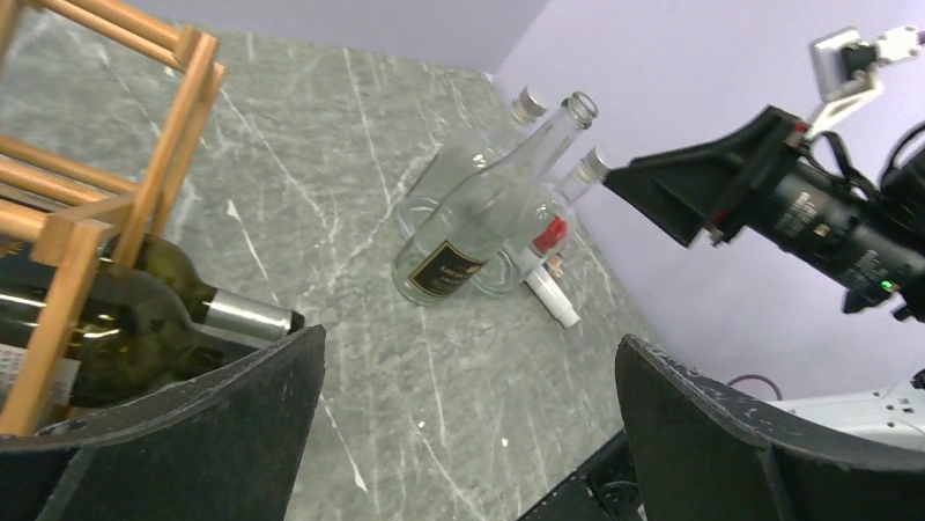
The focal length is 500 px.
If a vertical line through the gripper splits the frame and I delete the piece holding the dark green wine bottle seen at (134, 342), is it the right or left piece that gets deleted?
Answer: left
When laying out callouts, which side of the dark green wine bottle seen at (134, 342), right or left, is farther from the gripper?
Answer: left
